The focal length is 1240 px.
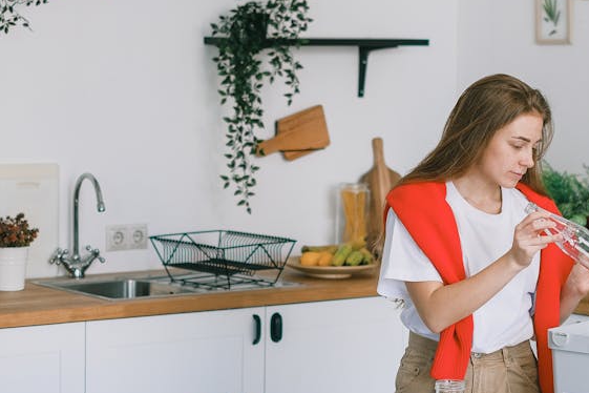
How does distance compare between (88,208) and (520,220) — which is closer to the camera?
(520,220)

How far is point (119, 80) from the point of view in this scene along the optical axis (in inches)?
169

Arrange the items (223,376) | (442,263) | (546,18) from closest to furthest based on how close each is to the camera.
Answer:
1. (442,263)
2. (223,376)
3. (546,18)

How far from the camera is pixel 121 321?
147 inches

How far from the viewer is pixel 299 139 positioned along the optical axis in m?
4.64

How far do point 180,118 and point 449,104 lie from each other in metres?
1.23

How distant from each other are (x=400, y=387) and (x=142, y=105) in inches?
69.1

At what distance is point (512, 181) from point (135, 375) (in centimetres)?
148

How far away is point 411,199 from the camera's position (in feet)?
9.16

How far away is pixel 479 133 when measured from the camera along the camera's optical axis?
278 centimetres

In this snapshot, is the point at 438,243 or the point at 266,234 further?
the point at 266,234

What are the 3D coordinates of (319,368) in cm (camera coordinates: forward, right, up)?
(416, 8, -57)

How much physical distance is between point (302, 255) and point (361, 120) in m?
0.74

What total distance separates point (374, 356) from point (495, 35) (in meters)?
1.43

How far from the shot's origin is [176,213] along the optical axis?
174 inches

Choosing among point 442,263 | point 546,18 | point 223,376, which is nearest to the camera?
point 442,263

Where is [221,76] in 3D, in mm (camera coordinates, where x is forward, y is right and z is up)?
(4477, -265, 434)

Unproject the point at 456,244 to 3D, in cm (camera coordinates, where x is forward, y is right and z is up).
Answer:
(279, 36, -11)

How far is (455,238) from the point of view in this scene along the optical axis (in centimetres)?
279

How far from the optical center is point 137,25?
4.31m

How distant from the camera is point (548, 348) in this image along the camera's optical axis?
112 inches

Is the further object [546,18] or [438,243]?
[546,18]

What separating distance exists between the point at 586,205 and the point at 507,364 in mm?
1442
